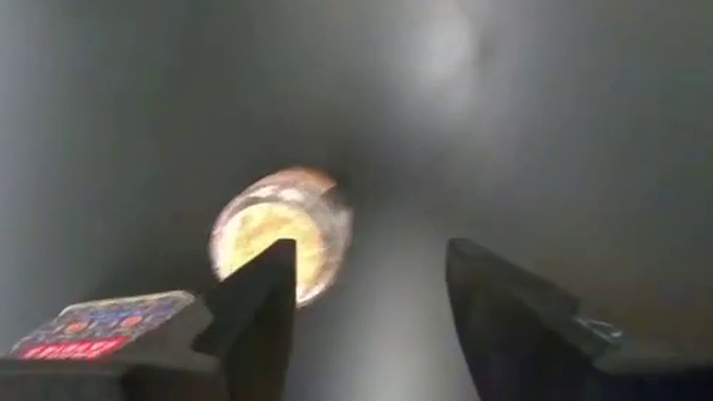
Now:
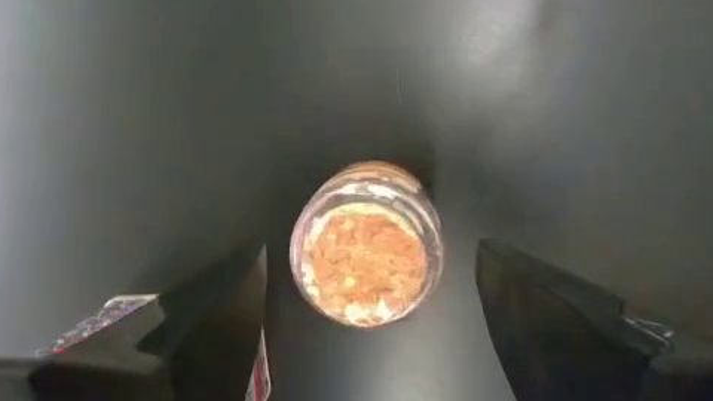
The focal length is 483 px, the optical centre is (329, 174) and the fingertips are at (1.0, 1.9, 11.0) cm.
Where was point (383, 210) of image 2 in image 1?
[288, 209]
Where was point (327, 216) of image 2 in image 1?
[241, 214]
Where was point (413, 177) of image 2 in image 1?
[331, 182]
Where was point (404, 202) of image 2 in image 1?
[311, 203]
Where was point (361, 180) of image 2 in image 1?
[275, 184]
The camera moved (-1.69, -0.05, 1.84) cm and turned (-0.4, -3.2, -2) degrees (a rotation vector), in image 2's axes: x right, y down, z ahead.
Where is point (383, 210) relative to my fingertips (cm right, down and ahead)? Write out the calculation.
Match in image 1: (288, 209)
Lens distortion: small
Corrected for the turn = (288, 209) rotated by (0.4, 3.2, 2) degrees = (314, 205)
Shift in x = 314 − 383 = -69 px
Pixels from centre = 314 − 329 = -15 px
Depth = (focal length × move right − pixels from centre × move ahead) / shift = (483 × (-1.69) − (-15) × 1.84) / (-69) = (-816.27 − (-27.6)) / (-69) = -788.67 / (-69) = 11.4 cm
Right of the camera = (x − centre x) × depth / focal length = (383 − 329) × 11.4 / 483 = 1.3 cm
Down from the camera = (y − centre y) × depth / focal length = (210 − 174) × 11.4 / 483 = 0.8 cm
Offset = (right, down, depth) − fingertips = (1.3, 0.8, 11.4) − (1.0, 1.9, 11.0) = (0.3, -1.1, 0.4) cm
Between the fingers? maybe
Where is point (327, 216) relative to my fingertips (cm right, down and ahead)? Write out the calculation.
Match in image 1: (241, 214)
Lens distortion: small
Corrected for the turn = (241, 214) rotated by (0.4, 3.2, 2) degrees = (267, 208)
Shift in x = 267 − 327 = -60 px
Pixels from centre = 267 − 329 = -62 px
Depth = (focal length × move right − pixels from centre × move ahead) / shift = (483 × (-1.69) − (-62) × 1.84) / (-60) = (-816.27 − (-114.08)) / (-60) = -702.19 / (-60) = 11.7 cm
Right of the camera = (x − centre x) × depth / focal length = (327 − 329) × 11.7 / 483 = 0.0 cm
Down from the camera = (y − centre y) × depth / focal length = (216 − 174) × 11.7 / 483 = 1.0 cm
Offset = (right, down, depth) − fingertips = (0.0, 1.0, 11.7) − (1.0, 1.9, 11.0) = (-1.0, -0.9, 0.7) cm
Between the fingers? maybe
